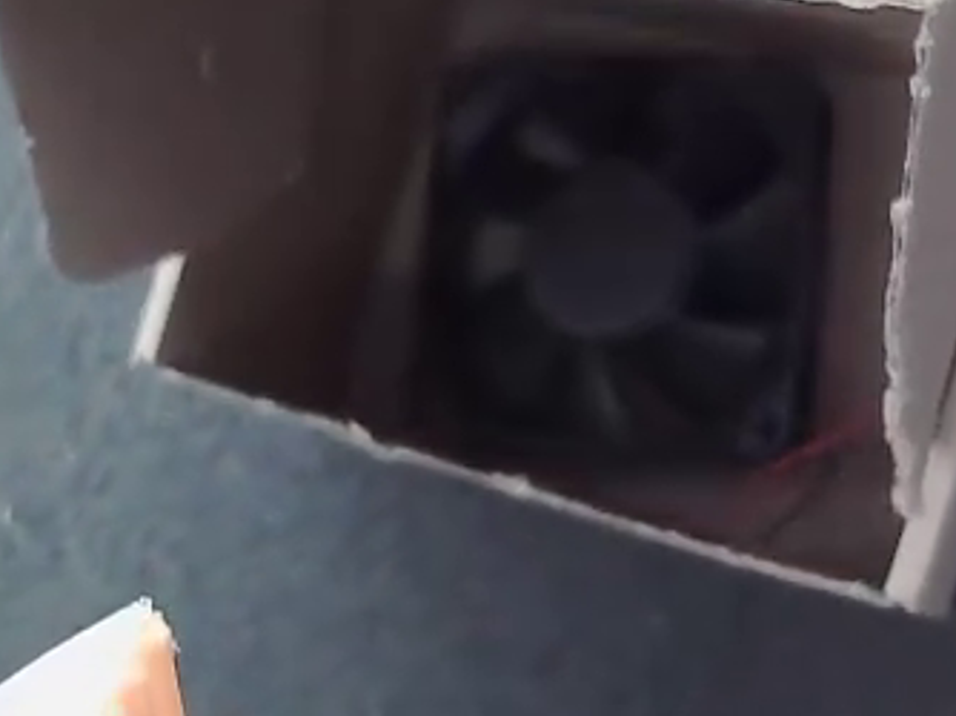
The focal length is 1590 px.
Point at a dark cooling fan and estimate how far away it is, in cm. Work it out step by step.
Pixel: (628, 201)
Opposite edges: (616, 457), (635, 62)
Apparent size = √((635 − 616)² + (457 − 62)²) = 395 px
Physical size ≈ 9.7 cm
Depth = focal length × physical size / apparent size = 1590 × 9.7 / 395 = 39.0 cm
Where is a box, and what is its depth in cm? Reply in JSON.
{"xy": [233, 30], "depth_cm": 31.7}
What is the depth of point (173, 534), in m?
0.417
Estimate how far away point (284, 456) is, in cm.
41.1
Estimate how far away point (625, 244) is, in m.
0.376
